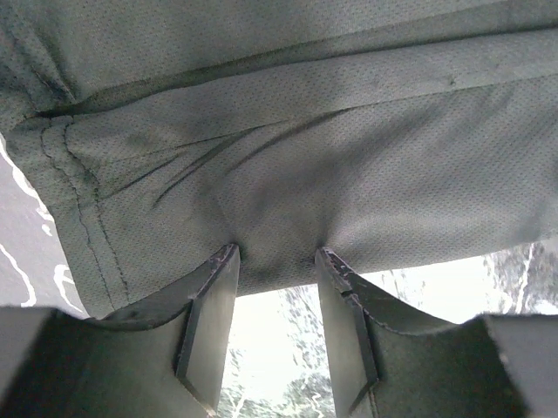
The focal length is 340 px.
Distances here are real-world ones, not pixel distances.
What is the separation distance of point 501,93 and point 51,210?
0.577 feet

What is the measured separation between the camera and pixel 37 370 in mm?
35

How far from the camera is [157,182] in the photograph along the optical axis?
0.132 meters

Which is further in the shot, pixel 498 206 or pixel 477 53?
pixel 498 206

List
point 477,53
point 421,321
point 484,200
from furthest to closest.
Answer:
point 484,200 → point 477,53 → point 421,321

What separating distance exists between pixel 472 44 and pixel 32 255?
19.2 cm

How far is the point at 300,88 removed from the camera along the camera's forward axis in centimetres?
11.5

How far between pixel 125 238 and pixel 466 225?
0.140 m

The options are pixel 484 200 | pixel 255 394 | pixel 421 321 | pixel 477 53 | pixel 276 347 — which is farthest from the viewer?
pixel 255 394

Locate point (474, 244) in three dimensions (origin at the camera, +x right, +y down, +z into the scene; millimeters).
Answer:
(82, 14, 142)

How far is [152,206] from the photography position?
0.447ft

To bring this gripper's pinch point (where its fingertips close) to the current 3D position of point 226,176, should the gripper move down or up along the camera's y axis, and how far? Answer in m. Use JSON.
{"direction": "up", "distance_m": 0.033}

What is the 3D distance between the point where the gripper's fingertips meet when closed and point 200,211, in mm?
38

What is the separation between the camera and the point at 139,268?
148 millimetres

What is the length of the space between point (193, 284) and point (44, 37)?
0.095 meters

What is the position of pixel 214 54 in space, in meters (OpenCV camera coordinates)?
(-0.022, -0.053, 0.114)

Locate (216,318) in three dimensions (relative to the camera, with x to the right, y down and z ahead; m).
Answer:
(-0.021, 0.035, 0.110)

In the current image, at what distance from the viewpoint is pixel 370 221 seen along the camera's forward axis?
0.449 ft

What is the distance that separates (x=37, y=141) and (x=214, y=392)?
0.107 metres

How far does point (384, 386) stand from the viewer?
6.1 cm

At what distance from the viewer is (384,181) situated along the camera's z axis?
0.130 meters

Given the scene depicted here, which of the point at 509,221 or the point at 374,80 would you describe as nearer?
the point at 374,80

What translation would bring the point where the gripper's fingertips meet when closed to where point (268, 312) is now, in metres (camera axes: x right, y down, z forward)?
(-0.004, 0.032, 0.023)

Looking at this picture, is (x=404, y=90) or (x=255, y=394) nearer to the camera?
(x=404, y=90)

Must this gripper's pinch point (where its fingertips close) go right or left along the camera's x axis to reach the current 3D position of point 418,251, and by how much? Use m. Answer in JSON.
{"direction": "right", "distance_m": 0.060}

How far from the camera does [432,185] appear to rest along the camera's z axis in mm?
131

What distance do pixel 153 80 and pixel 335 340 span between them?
107 mm
